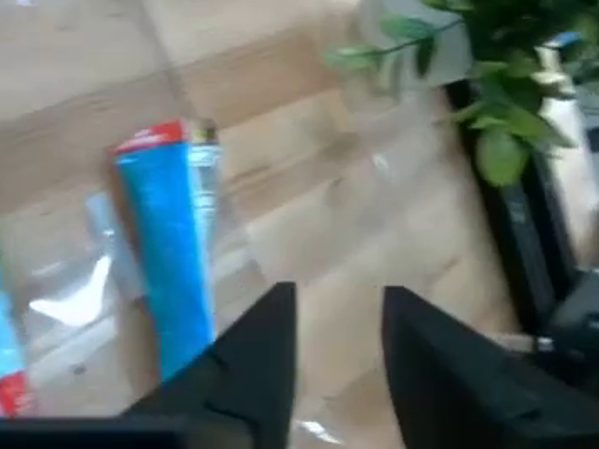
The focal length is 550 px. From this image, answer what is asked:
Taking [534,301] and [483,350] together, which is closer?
[483,350]

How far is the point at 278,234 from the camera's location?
0.867 ft

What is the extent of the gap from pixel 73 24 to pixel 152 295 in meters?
0.111

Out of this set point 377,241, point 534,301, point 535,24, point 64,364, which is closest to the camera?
point 64,364

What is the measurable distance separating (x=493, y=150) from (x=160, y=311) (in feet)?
0.532

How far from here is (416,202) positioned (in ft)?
1.091

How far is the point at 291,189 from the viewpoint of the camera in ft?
0.891

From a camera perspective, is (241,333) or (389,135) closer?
(241,333)

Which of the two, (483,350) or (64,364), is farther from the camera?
(64,364)

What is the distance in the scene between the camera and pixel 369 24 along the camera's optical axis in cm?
29.1

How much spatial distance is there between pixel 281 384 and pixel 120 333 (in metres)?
0.157

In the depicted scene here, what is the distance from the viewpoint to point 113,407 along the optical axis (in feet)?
0.688

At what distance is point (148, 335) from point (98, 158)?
74 millimetres

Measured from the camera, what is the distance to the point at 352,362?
0.947ft

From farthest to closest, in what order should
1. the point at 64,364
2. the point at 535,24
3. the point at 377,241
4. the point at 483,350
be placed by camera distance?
1. the point at 377,241
2. the point at 535,24
3. the point at 64,364
4. the point at 483,350

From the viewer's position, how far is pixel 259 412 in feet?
0.199

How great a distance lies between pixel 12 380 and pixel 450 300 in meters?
0.257

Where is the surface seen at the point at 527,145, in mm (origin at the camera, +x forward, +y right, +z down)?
(257, 108, -38)

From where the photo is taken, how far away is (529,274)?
38.1 centimetres

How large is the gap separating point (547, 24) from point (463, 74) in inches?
1.62

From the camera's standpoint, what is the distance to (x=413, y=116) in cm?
33.6

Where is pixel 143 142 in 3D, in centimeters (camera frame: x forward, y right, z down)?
(21.6, -6.2, -3.3)

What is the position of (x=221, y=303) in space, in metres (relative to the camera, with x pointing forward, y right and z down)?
(0.241, -0.035, 0.035)
